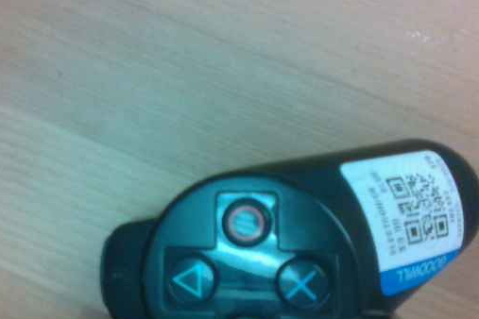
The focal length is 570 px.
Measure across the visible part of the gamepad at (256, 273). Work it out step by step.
True size ≈ 7.7 cm
Opposite edges: (101, 273), (436, 273)
Apparent size = 436 - 101 = 335 px
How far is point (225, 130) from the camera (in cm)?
16.6
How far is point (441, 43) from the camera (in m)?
0.17
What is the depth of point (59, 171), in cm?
16.7
